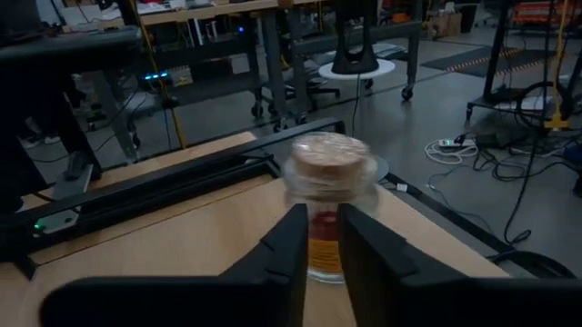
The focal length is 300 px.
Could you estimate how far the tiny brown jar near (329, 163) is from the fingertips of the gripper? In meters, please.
0.020 m.
